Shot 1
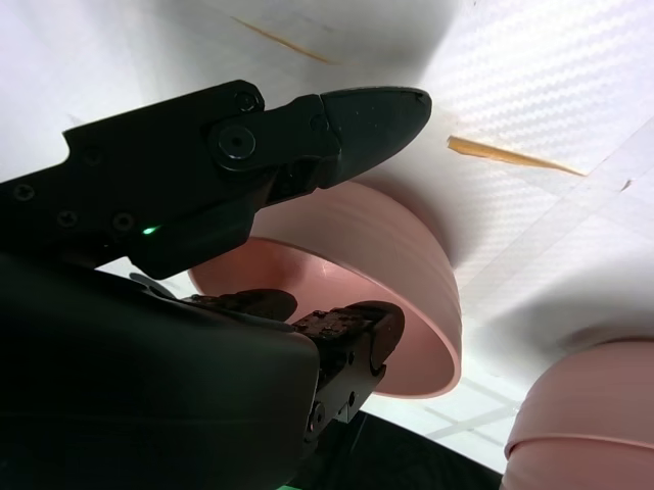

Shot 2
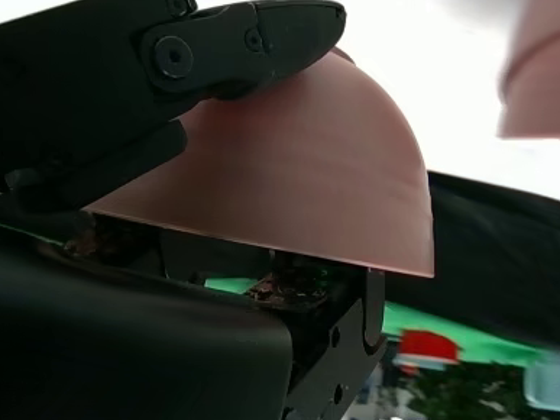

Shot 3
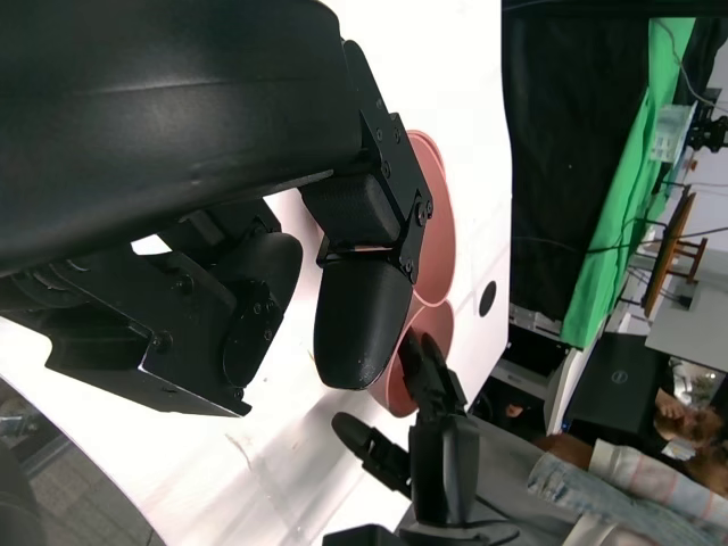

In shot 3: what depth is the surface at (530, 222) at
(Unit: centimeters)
101.1 centimetres.
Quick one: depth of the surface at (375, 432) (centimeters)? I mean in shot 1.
76.1 centimetres.
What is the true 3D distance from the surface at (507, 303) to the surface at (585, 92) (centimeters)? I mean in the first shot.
11.6 centimetres.
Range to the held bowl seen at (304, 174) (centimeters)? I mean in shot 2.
12.9 centimetres.
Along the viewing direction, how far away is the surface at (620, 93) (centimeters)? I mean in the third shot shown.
76.1 centimetres.
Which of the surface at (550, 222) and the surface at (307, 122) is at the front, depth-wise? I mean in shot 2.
The surface at (307, 122).
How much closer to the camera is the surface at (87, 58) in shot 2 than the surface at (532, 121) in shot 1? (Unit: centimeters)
4.2 centimetres.
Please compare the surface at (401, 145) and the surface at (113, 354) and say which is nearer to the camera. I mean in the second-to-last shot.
The surface at (113, 354).
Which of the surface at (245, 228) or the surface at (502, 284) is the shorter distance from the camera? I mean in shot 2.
The surface at (245, 228).
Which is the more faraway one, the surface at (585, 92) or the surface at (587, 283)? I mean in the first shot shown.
The surface at (587, 283).
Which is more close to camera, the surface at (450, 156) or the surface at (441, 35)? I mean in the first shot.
The surface at (441, 35).
